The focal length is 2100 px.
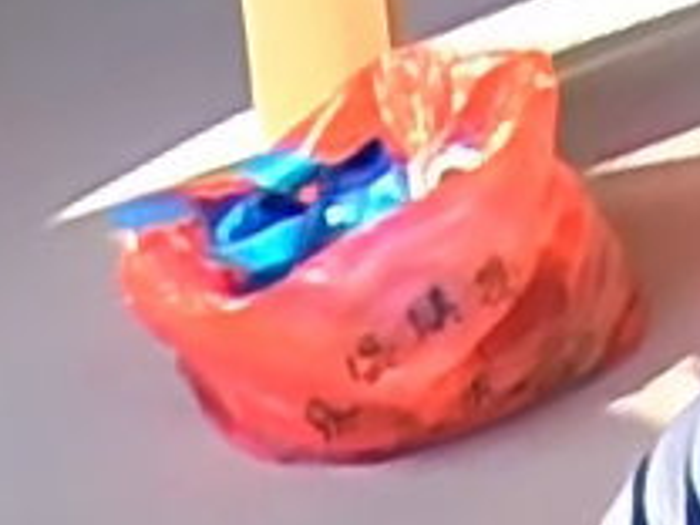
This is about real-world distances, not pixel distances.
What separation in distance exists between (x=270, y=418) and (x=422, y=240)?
181mm

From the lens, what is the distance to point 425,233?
1.60m

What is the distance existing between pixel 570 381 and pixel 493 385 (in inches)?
3.15

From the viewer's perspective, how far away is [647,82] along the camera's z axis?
205.6 centimetres

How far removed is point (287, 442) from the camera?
162.8cm

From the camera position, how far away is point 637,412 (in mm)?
1658

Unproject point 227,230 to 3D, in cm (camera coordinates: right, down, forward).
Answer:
(-10.2, -2.7, 174.3)

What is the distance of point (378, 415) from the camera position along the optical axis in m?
1.62

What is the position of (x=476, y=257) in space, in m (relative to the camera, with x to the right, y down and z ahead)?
(0.098, -0.004, 1.627)

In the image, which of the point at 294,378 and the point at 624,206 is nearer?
the point at 294,378

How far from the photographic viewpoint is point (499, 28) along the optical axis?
7.424 ft

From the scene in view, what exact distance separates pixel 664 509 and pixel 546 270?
1.37 metres

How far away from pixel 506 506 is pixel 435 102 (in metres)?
0.34

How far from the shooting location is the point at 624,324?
173.9 cm

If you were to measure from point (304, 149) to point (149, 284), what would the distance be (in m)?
0.23

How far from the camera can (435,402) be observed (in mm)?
1630

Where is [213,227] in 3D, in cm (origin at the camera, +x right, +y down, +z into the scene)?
(-11.4, -3.0, 175.0)

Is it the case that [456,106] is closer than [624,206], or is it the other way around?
[456,106]

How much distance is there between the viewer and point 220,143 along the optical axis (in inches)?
81.03

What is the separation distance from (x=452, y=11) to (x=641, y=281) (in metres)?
0.55

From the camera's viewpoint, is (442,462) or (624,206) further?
(624,206)
